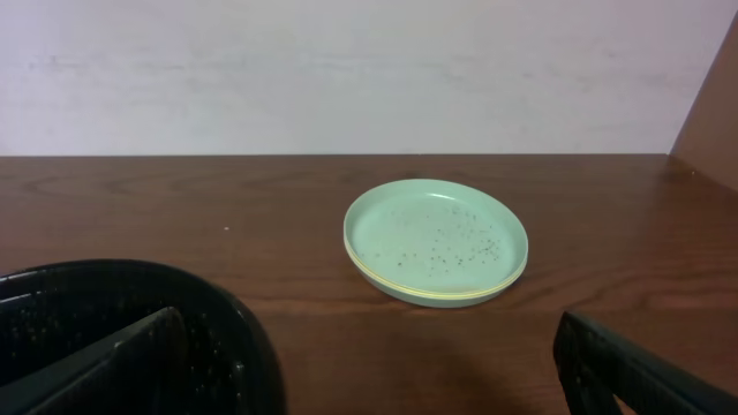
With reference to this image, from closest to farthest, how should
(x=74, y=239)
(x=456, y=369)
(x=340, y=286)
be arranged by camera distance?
1. (x=456, y=369)
2. (x=340, y=286)
3. (x=74, y=239)

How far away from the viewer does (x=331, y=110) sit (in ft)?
1.924

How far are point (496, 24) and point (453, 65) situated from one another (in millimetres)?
78

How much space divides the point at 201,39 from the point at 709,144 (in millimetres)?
777

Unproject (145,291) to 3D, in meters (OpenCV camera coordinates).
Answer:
(-0.195, 0.076, 0.329)

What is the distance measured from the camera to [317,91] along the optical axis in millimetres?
571

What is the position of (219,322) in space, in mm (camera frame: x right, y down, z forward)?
(-117, 94, 300)

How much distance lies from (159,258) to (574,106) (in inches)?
24.63

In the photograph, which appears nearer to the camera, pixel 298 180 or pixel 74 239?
pixel 74 239

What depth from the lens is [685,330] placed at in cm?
31.0

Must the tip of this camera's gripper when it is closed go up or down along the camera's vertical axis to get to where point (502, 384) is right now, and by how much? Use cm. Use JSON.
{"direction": "down", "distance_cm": 9.3}

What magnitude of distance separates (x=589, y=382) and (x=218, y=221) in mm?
430

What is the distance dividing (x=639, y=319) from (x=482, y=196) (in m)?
0.185

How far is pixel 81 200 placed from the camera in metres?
0.488

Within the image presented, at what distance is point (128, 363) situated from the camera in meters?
0.074

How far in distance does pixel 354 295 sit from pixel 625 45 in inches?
21.68

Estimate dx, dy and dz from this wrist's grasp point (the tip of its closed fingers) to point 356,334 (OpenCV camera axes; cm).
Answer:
(-0.7, 7.0, 21.0)

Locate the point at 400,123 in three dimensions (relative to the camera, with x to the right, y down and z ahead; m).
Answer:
(0.056, -0.131, 0.601)

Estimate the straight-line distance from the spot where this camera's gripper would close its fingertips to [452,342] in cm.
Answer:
22.8

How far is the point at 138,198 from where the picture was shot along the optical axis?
0.492 meters

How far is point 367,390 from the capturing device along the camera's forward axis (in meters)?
0.263

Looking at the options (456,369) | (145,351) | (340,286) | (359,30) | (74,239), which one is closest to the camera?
(145,351)

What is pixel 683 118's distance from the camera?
2.002 ft

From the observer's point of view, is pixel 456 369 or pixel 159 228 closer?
pixel 456 369

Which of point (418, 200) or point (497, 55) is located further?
point (497, 55)

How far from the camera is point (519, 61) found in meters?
0.558

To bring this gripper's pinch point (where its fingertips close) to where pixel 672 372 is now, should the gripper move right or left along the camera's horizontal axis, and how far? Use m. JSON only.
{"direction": "right", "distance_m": 0.053}
